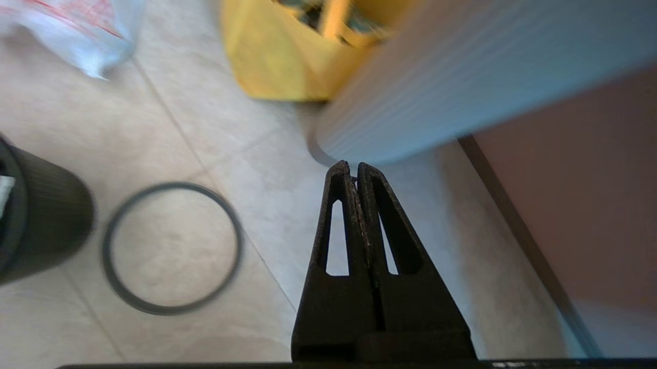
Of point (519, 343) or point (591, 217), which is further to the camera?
point (519, 343)

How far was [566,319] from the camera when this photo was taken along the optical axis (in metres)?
0.884

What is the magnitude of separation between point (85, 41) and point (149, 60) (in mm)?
120

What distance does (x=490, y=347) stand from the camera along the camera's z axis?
0.818 metres

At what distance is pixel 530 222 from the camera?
0.823 m

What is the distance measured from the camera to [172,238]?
64.8cm

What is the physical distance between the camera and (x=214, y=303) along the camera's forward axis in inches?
25.84

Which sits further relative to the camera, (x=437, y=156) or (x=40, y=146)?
(x=437, y=156)

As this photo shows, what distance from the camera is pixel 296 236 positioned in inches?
28.21

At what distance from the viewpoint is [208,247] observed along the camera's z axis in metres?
0.664

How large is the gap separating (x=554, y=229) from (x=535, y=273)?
0.172 metres

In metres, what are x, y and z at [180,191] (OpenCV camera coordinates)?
(-0.302, 0.013, 0.661)

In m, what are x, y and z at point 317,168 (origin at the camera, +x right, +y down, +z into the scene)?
(-0.030, -0.038, 0.746)

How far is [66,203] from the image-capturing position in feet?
1.607

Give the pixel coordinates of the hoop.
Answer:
[172,249]

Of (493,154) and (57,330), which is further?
(493,154)

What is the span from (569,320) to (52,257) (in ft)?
3.785

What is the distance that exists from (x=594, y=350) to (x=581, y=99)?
70.6 cm
